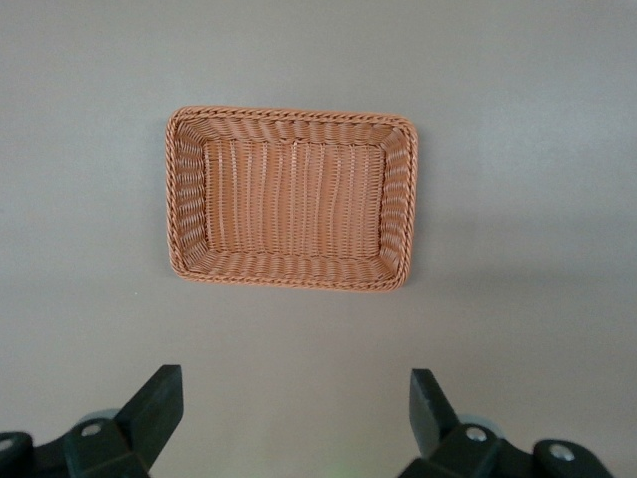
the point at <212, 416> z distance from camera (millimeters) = 658
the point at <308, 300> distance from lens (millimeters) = 624
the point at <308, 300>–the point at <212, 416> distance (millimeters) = 266
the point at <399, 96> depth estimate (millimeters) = 573
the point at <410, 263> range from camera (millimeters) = 609
